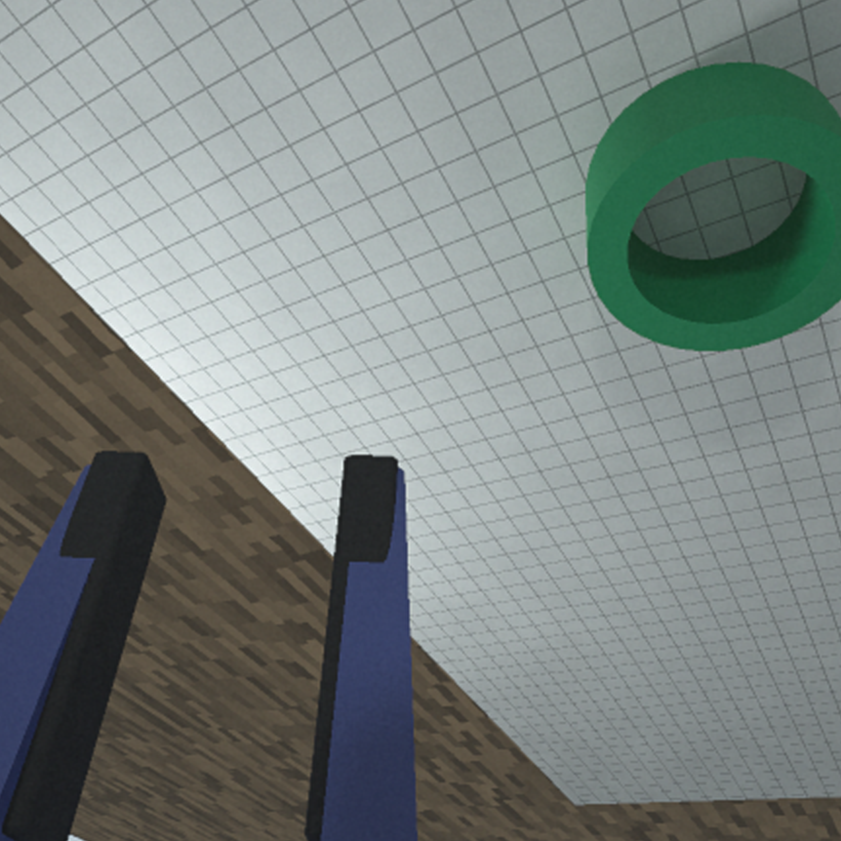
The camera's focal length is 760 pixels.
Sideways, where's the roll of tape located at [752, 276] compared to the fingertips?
Probably 16.5 cm right.

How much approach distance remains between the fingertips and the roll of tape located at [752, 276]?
Around 20.2 cm to go.

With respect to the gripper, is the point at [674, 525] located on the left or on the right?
right

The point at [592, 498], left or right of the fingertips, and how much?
Approximately 12.8 cm right.

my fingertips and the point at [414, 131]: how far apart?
It's 26.0 cm.

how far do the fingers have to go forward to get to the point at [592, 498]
The point at [592, 498]: 21.4 cm.

